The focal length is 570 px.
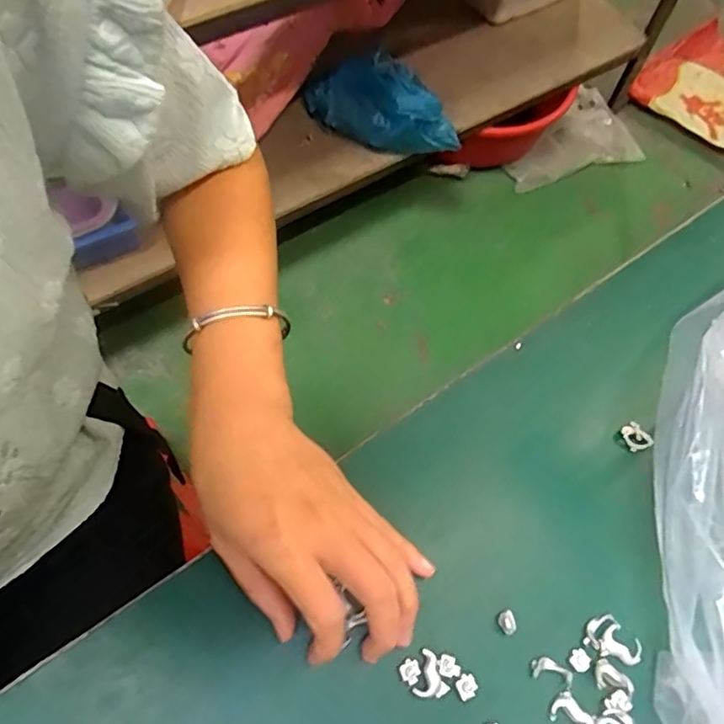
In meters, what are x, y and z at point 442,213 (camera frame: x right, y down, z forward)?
(0.184, -0.340, 1.316)

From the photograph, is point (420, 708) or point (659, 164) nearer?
point (420, 708)

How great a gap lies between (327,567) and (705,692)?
167mm

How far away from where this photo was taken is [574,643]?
28.5 cm

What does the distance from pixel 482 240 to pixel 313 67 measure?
49.8cm

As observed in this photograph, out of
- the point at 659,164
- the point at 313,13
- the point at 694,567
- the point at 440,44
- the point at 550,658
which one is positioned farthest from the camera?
the point at 659,164

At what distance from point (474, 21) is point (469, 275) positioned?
0.58m

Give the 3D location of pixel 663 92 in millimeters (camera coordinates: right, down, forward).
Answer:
(775, -693, 1476)

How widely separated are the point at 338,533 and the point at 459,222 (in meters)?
1.14

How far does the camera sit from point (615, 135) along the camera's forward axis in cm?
144.6

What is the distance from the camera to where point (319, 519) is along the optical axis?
26.2 cm

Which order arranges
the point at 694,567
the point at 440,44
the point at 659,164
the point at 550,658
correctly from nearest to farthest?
the point at 694,567 → the point at 550,658 → the point at 440,44 → the point at 659,164

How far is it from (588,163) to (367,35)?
0.59m

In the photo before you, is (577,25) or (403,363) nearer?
(403,363)

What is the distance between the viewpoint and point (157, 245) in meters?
0.95

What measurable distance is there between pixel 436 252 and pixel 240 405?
40.50 inches

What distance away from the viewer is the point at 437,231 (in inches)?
50.96

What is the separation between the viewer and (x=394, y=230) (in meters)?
1.29

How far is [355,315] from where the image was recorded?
46.68 inches

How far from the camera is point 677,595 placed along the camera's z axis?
256 millimetres

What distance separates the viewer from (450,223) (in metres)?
1.31

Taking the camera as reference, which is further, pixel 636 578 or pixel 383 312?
pixel 383 312

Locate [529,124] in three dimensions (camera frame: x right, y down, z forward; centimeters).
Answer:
(35.5, -50.5, 122.1)
